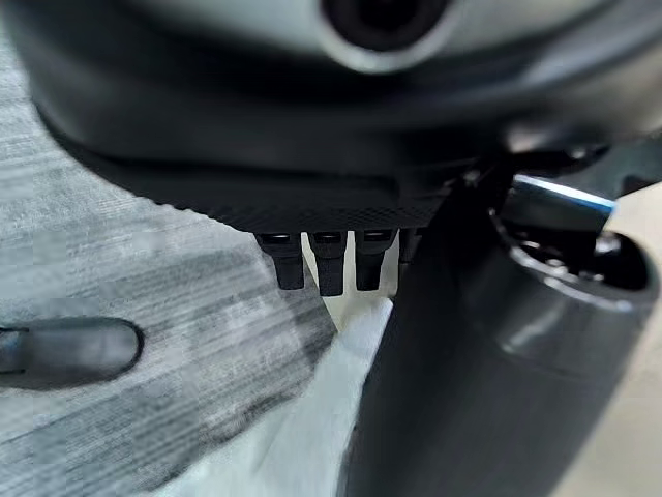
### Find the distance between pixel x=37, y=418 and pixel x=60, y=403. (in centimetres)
It's about 3.1 centimetres.

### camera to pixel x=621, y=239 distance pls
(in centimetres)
About 6.5 centimetres from the camera.

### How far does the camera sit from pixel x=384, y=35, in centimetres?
About 4.4 centimetres from the camera.

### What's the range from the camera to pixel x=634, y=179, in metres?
0.061 metres, roughly.

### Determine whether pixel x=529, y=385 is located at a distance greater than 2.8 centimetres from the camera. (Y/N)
Y

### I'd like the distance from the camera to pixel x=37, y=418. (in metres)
I'd estimate 0.408 metres.

